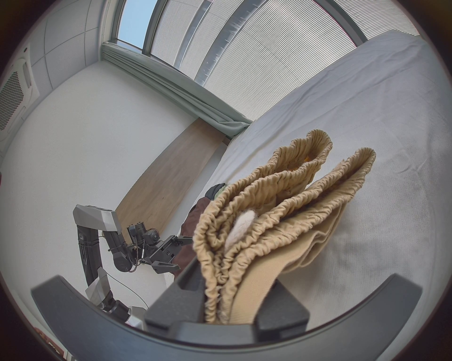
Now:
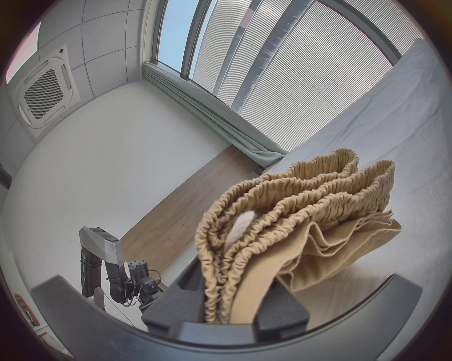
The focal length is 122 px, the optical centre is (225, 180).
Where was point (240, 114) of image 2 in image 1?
[204, 87]
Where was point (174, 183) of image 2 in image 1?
[147, 160]
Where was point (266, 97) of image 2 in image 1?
[230, 70]
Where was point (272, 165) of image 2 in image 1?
[238, 134]
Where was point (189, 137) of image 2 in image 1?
[155, 113]
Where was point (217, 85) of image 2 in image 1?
[178, 59]
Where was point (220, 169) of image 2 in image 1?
[190, 141]
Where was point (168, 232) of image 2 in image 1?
[150, 207]
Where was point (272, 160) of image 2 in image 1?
[238, 129]
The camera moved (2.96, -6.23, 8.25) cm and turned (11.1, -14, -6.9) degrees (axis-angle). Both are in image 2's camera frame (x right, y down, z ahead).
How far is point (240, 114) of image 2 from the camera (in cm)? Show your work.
In image 1: (204, 87)
Lens distortion: too large to triangulate
Depth ≈ 114.0 cm
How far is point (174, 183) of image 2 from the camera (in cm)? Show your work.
In image 1: (147, 160)
Lens distortion: too large to triangulate
Depth ≈ 100.2 cm
